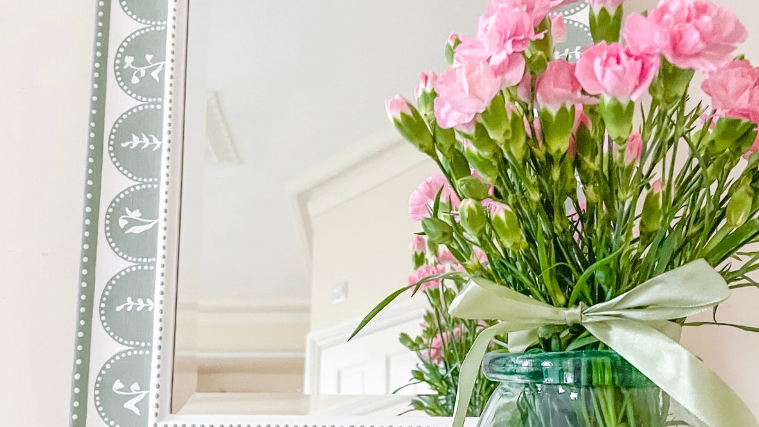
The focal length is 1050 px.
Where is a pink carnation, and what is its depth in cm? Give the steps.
Position in the image: (686, 33)
Edges: (623, 28), (745, 36)
Apparent size = √((745 - 623)² + (36 - 28)²) = 122 px
Actual size ≈ 4.0 cm
Distance from the camera = focal length · actual size / apparent size = 1050 · 4.0 / 122 = 34.4 cm
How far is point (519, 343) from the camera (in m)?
0.406
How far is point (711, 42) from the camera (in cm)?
33.9
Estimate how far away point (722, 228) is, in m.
0.384
